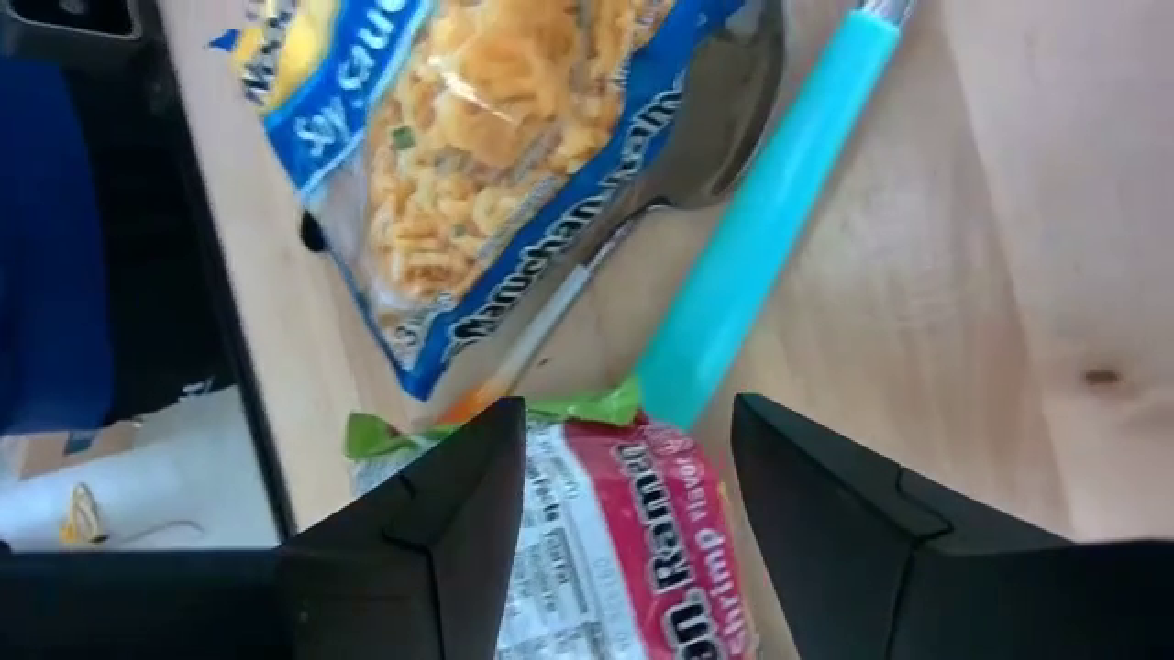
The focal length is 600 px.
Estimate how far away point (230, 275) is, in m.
0.267
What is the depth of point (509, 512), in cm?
9.0
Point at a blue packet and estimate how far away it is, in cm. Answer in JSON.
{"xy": [459, 184], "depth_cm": 11.9}
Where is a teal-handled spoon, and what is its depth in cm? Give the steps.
Location: (762, 209)
Edges: (740, 186), (807, 223)
Size in the image = √((807 - 740)² + (223 - 186)²) = 77 px
True size ≈ 1.6 cm
Depth = focal length × true size / size in the image = 600 × 1.6 / 77 = 12.5 cm
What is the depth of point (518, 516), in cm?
9.8
